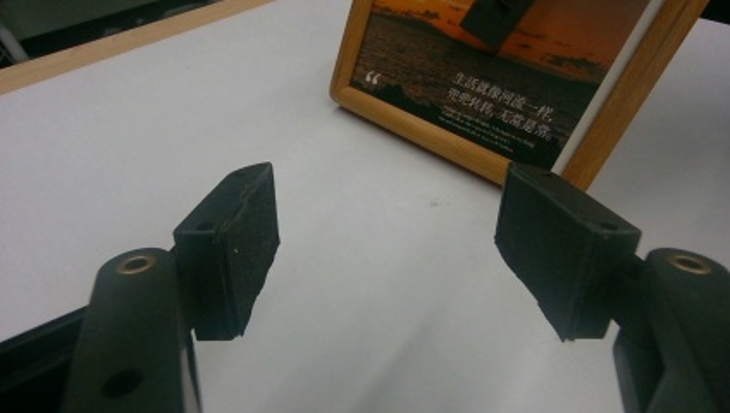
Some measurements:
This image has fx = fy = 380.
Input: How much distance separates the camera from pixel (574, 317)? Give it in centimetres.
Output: approx. 8.0 cm
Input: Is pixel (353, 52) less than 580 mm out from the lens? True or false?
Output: true
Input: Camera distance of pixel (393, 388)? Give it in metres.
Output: approx. 0.146 m
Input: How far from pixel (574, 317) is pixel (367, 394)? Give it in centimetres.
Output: approx. 9.2 cm
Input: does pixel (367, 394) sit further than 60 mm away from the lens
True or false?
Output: true
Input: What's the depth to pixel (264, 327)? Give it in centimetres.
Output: approx. 16.2 cm
